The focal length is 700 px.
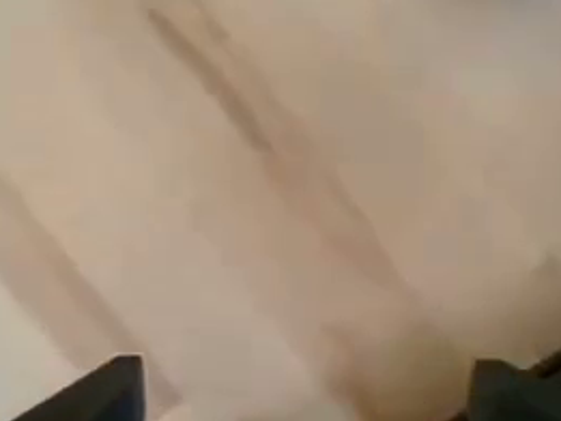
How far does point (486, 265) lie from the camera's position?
0.824 ft

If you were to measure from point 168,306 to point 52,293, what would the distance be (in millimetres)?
44

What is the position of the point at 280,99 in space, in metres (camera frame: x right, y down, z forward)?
(0.000, -0.037, 0.243)

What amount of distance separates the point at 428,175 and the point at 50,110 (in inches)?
5.26

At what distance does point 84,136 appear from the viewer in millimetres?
245

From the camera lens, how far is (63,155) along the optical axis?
246 millimetres

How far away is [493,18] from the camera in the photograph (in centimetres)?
23.8

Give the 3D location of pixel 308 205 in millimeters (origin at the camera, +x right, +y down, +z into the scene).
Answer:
(10, -2, 248)

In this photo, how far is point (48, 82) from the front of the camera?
24.2cm

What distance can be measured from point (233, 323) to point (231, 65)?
92 mm

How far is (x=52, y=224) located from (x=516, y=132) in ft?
0.545

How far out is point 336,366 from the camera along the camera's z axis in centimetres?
25.8

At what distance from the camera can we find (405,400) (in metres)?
0.260

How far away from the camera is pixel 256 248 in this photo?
0.823 feet

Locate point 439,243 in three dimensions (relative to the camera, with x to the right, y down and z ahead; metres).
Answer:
(0.056, 0.012, 0.250)

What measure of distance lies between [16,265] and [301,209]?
0.352 ft

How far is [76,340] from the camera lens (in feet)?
0.845
